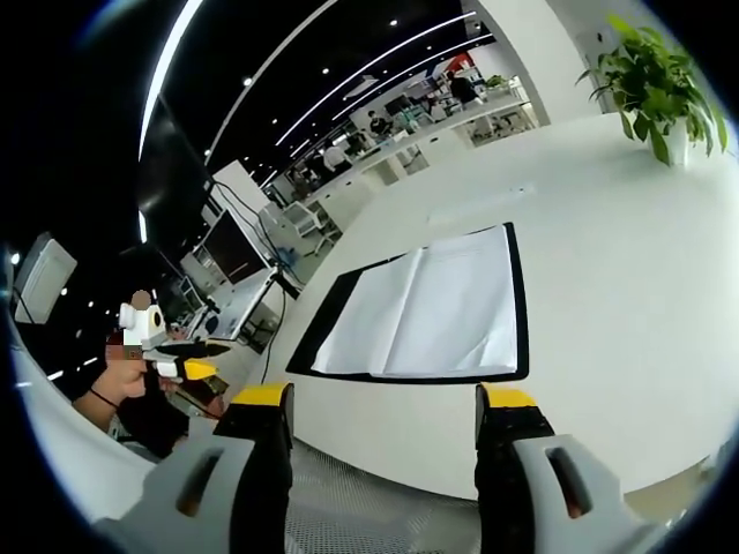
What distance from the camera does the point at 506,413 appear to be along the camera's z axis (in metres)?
0.062

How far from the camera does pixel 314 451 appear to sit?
0.974 feet

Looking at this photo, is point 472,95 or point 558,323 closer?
point 558,323

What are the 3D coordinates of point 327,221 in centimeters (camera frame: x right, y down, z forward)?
(-74.6, -88.0, 336.5)

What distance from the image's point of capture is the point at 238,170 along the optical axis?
3.918m

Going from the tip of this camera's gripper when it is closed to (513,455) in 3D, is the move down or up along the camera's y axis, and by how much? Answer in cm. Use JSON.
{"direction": "up", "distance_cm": 1.8}

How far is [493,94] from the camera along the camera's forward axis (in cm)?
308.6

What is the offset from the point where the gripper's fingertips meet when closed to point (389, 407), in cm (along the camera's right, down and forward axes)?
(1.0, 10.6, 16.9)

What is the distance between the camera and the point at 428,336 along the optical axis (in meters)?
0.337

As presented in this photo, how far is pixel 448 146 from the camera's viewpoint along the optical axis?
6.825ft

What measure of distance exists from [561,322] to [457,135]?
2407mm

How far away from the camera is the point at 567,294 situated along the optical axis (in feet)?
0.812

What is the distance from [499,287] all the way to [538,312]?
7.4cm

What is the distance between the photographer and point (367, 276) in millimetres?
598

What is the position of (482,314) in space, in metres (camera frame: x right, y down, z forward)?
(0.138, 0.043, 0.307)

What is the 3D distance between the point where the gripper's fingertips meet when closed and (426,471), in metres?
0.166

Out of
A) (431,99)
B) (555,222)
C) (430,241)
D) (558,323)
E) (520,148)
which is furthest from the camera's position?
(431,99)

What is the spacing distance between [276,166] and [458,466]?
5864mm

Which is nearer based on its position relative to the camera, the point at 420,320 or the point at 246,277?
the point at 420,320

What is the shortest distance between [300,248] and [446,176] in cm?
328.5

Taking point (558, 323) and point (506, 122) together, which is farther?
point (506, 122)

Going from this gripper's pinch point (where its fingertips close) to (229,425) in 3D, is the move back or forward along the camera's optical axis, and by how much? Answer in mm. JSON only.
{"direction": "back", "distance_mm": 69}

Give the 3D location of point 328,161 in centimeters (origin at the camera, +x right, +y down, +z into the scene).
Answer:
(-103.1, -246.0, 443.3)

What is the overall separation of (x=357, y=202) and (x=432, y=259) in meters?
2.511

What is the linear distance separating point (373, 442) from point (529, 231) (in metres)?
0.421

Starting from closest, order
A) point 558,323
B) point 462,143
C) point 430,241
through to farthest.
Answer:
1. point 558,323
2. point 430,241
3. point 462,143

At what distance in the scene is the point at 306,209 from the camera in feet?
10.435
